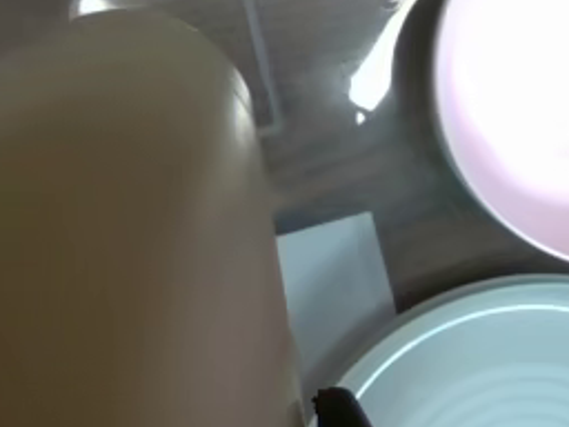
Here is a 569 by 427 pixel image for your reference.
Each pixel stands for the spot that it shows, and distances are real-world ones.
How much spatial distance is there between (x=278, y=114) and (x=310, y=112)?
12 mm

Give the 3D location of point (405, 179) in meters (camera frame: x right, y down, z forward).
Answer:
(0.048, -0.014, 0.284)

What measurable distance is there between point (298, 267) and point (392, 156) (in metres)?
0.058

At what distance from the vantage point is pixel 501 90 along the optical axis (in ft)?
0.744

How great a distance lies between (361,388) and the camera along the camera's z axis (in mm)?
276

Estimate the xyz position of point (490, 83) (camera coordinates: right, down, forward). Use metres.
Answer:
(0.066, -0.042, 0.226)

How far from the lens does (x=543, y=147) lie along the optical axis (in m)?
0.229

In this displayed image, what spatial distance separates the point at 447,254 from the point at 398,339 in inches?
1.71

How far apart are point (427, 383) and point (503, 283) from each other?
50mm

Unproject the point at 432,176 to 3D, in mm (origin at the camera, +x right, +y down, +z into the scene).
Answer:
(58, -15, 283)

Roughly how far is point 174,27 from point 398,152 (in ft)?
0.325

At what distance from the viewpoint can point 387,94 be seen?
27.9cm

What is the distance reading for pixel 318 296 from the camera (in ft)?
0.959

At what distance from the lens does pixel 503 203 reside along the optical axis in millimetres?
220

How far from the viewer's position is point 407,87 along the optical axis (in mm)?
278

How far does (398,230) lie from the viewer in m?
0.288

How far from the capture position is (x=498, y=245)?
0.287 m

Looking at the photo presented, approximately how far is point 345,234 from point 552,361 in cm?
9.1
